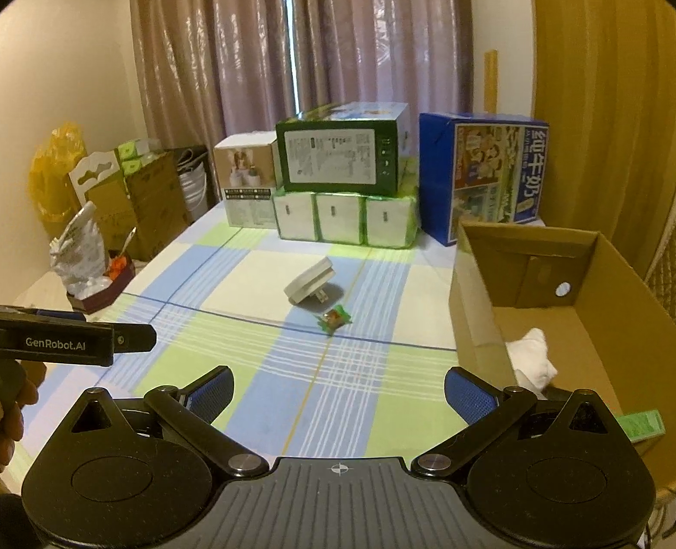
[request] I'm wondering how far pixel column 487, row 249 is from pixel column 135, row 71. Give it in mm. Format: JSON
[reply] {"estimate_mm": 2153}
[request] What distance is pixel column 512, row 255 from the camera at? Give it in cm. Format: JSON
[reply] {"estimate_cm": 37}
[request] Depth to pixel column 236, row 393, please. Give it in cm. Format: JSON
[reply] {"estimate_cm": 34}
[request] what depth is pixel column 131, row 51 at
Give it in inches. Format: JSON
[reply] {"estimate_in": 52}
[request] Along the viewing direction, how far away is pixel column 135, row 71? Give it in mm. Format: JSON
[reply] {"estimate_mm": 1406}
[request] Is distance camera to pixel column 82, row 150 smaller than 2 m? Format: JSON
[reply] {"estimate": true}
